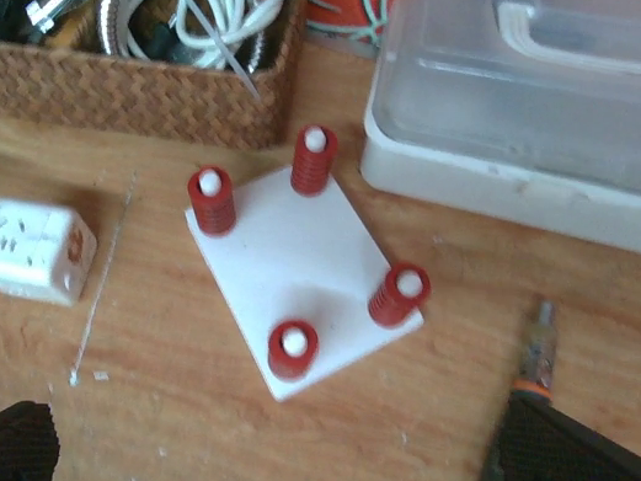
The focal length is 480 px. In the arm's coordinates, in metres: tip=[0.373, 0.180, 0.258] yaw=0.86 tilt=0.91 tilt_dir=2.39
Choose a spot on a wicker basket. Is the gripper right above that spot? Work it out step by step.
Wicker basket: pixel (76, 87)
Spot straight below the gripper: (263, 462)
Offset right in the picture ≈ -0.147 m
Offset up in the picture ≈ 0.258 m
Picture right, in the arm's axes = (cos(yaw), sin(yaw)) = (cos(0.86), sin(0.86)) = (0.652, 0.758)
Picture up, in the arm's axes = (-sin(yaw), cos(yaw)) = (-0.758, 0.652)
Move = offset right × picture right + offset up × picture up = -0.147 × (0.652, 0.758) + 0.258 × (-0.758, 0.652) = (-0.291, 0.057) m
Target = tip + move = (0.373, 0.180) + (-0.291, 0.057) = (0.082, 0.237) m
Length of the move = √((-0.291)² + 0.057²) = 0.297 m
Lined up (within 0.02 m)? 0.297 ≥ 0.02, so no
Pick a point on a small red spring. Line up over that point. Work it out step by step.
Small red spring: pixel (315, 148)
Spot straight below the gripper: (263, 462)
Offset right in the picture ≈ 0.033 m
Offset up in the picture ≈ 0.198 m
Picture right, in the arm's axes = (cos(yaw), sin(yaw)) = (cos(0.86), sin(0.86)) = (0.652, 0.758)
Picture up, in the arm's axes = (-sin(yaw), cos(yaw)) = (-0.758, 0.652)
Move = offset right × picture right + offset up × picture up = 0.033 × (0.652, 0.758) + 0.198 × (-0.758, 0.652) = (-0.129, 0.154) m
Target = tip + move = (0.373, 0.180) + (-0.129, 0.154) = (0.244, 0.334) m
Length of the move = √((-0.129)² + 0.154²) = 0.201 m
Lined up before the move (within 0.02 m)? 0.201 ≥ 0.02, so no
